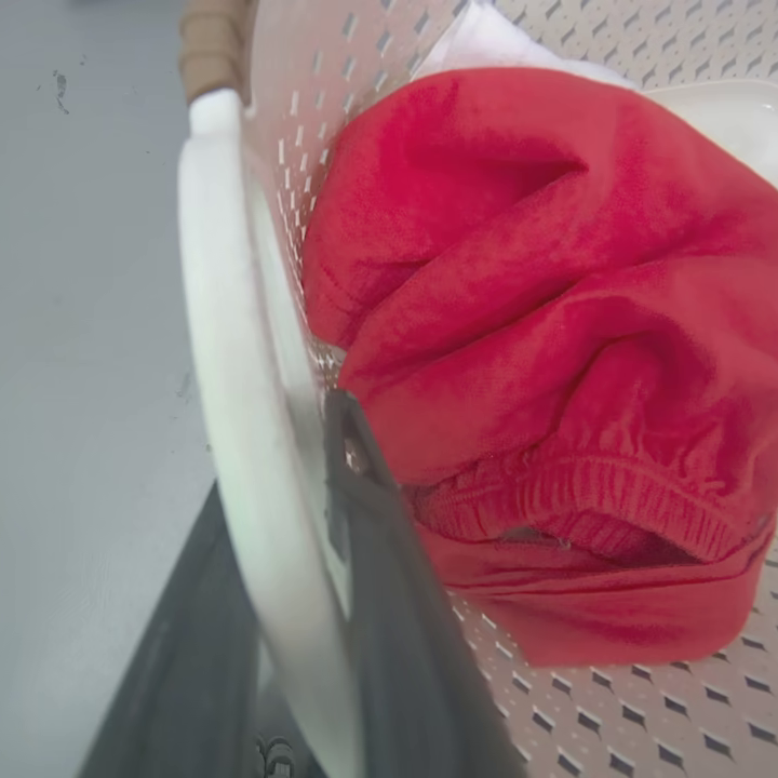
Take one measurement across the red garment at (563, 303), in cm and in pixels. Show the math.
Actual size ≈ 19.4 cm
Opposite edges: (553, 71), (579, 662)
Size in pixels = √((579 - 553)² + (662 - 71)²) = 592 px
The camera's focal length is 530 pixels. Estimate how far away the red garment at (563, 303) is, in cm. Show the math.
Distance from the camera = focal length × actual size / size in pixels = 530 × 19.4 / 592 = 17.4 cm
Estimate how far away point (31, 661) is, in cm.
43.6
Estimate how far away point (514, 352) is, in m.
0.163
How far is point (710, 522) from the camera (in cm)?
16.2
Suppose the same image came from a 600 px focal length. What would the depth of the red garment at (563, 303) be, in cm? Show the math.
Distance from the camera = focal length × actual size / size in pixels = 600 × 19.4 / 592 = 19.7 cm
